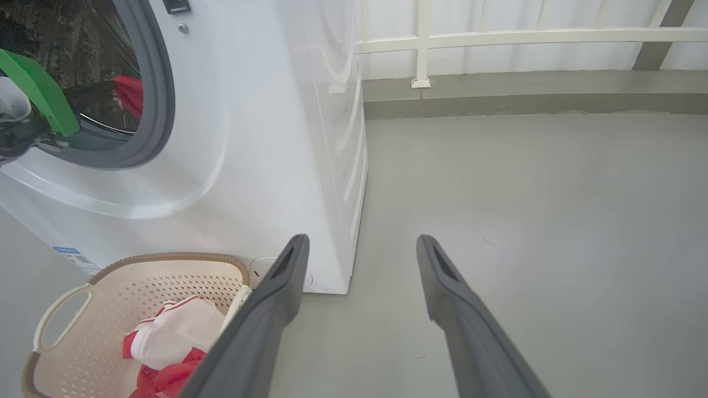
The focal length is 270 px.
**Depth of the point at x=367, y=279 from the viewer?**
55.4 centimetres

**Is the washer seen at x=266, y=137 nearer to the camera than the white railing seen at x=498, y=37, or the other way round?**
the washer

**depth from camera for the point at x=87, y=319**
42.6 centimetres

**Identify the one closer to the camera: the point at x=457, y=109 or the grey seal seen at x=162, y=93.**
the grey seal seen at x=162, y=93

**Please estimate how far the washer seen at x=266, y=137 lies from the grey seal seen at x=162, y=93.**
12.2 centimetres

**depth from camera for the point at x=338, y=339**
47.3 centimetres

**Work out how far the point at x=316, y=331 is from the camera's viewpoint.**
48.7 centimetres

